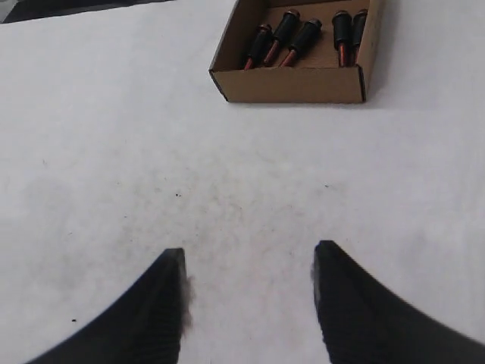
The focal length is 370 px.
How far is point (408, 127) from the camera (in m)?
0.32
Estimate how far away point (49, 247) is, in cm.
39.0
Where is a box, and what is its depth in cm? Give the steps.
Pixel: (289, 86)
Endpoints: (216, 51), (375, 51)
Size in pixels = 375 - 216 = 159 px
Actual size ≈ 15.8 cm
Distance from the camera = focal length × actual size / size in pixels = 370 × 15.8 / 159 = 36.8 cm
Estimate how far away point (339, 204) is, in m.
0.31
